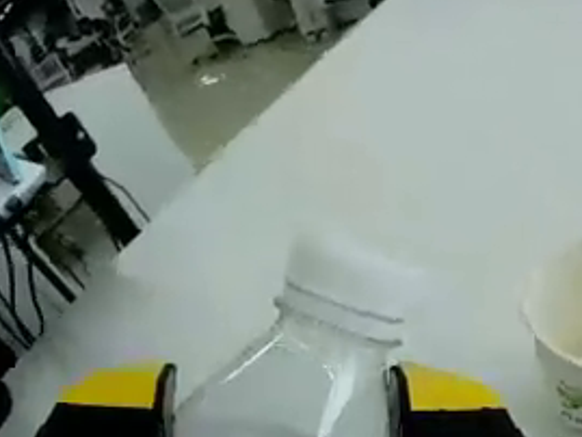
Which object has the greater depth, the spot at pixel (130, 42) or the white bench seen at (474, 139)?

The spot at pixel (130, 42)

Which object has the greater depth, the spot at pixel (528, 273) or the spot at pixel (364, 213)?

The spot at pixel (364, 213)

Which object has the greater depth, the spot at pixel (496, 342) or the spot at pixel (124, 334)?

The spot at pixel (124, 334)

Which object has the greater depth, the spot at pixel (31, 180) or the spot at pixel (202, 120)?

The spot at pixel (202, 120)

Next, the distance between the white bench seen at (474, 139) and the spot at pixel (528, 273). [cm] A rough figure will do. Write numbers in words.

Seventeen centimetres

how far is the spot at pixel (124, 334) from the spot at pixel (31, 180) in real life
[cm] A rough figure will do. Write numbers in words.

Sixteen centimetres

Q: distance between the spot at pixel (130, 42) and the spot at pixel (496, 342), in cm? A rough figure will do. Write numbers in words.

Five hundred forty-four centimetres

